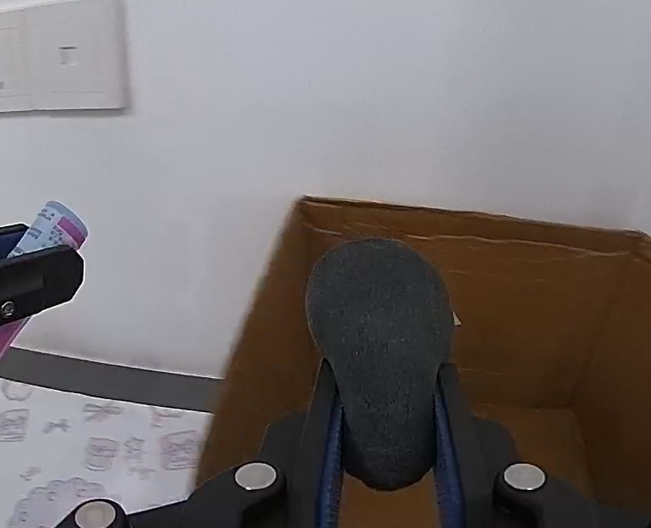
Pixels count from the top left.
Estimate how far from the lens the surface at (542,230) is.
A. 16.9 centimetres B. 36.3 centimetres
B
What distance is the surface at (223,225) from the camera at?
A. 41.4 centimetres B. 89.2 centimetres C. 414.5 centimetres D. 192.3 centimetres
A
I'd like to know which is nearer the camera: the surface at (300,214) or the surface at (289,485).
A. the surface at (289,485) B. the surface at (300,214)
A
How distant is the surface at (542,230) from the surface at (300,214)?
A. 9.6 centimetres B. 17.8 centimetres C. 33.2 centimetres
B
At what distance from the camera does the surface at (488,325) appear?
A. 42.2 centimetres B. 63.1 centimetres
A
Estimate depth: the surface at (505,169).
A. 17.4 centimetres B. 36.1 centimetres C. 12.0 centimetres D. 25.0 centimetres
B
